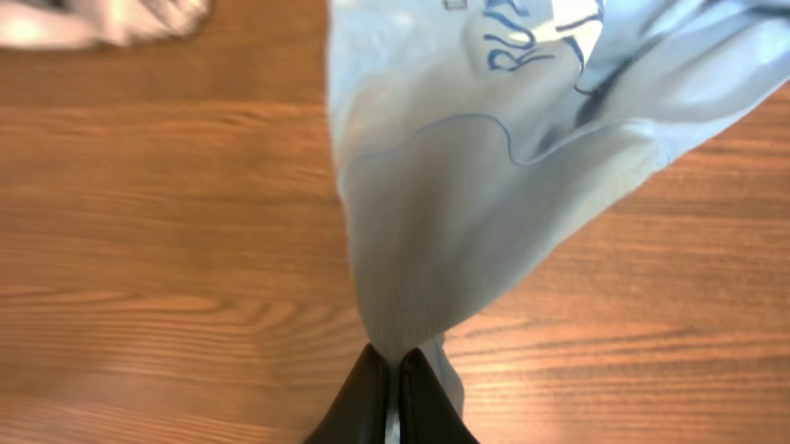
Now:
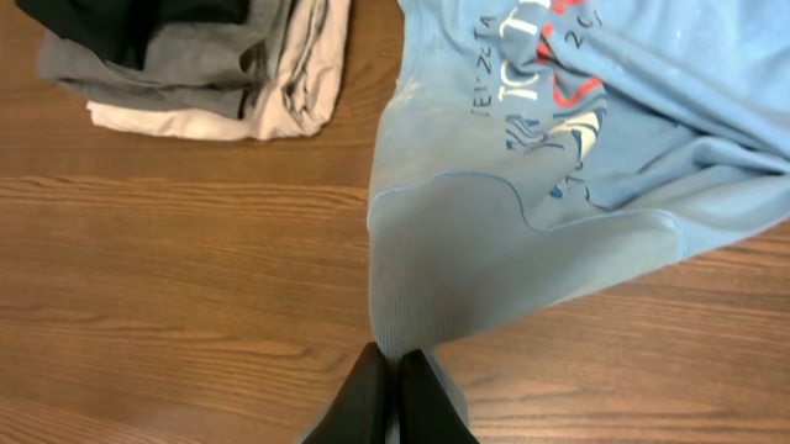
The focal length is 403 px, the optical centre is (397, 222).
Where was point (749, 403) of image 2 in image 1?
[708, 320]
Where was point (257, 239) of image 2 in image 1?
[142, 178]
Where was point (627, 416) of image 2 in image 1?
[581, 344]
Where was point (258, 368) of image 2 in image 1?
[171, 326]
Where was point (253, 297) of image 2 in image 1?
[151, 248]
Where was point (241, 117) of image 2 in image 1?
[65, 9]
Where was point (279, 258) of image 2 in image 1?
[173, 198]
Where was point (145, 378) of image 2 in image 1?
[43, 348]
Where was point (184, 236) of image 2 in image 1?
[50, 180]
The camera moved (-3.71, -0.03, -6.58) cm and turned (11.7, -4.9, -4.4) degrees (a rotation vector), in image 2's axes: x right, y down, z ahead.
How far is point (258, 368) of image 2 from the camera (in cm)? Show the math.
In image 1: (171, 326)
Lens distortion: small
Corrected for the turn = (171, 326) rotated by (-11.7, 4.9, 4.4) degrees = (190, 395)
Shift in x = 190 − 258 = -68 px
Pixels from centre = 190 − 397 = -207 px
Depth = (focal length × move right − pixels from centre × move ahead) ÷ shift = (403 × (-3.71) − (-207) × (-6.58)) ÷ (-68) = (-1495.13 − 1362.06) ÷ (-68) = -2857.19 ÷ (-68) = 42.0 cm
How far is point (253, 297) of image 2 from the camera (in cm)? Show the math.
In image 1: (151, 248)
Lens distortion: small
Corrected for the turn = (151, 248) rotated by (-11.7, 4.9, 4.4) degrees = (185, 312)
Shift in x = 185 − 253 = -68 px
Pixels from centre = 185 − 397 = -212 px
Depth = (focal length × move right − pixels from centre × move ahead) ÷ shift = (403 × (-3.71) − (-212) × (-6.58)) ÷ (-68) = (-1495.13 − 1394.96) ÷ (-68) = -2890.09 ÷ (-68) = 42.5 cm
